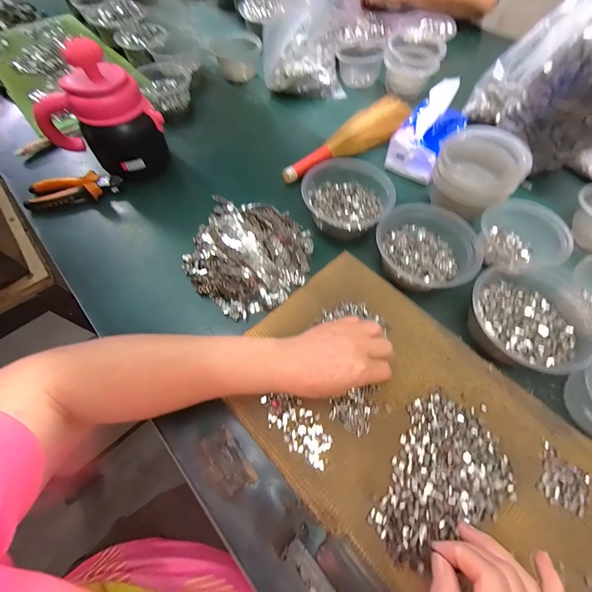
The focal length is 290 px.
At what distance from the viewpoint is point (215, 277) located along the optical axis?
0.40 meters

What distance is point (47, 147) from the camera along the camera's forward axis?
20.56 inches

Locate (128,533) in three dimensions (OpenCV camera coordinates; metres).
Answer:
(-0.219, 0.311, 0.378)

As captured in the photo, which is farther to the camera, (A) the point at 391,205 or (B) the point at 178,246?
(B) the point at 178,246

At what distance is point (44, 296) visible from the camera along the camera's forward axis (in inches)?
16.83

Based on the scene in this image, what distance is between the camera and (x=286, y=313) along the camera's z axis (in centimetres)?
39.3

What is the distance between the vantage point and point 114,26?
645mm

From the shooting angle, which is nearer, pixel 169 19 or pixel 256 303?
pixel 256 303

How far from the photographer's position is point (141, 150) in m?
0.48

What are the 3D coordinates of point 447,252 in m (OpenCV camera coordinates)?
(0.219, -0.062, 0.418)

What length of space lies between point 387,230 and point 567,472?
1.109 feet

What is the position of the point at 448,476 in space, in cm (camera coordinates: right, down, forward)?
(15.4, 18.3, 29.2)

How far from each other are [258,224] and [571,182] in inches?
22.58

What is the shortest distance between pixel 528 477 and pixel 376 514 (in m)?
0.16

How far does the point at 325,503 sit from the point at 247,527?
80 millimetres

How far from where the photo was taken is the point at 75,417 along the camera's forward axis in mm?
243

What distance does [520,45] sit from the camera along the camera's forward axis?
0.52 metres

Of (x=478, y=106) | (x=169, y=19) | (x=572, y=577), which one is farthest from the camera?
(x=169, y=19)

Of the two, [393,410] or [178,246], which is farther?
[178,246]

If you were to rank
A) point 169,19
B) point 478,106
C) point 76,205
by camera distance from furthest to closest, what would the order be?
1. point 169,19
2. point 478,106
3. point 76,205

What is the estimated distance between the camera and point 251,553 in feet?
0.90

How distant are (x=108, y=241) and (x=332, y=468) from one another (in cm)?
43.2

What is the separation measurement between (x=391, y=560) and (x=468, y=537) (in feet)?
0.26
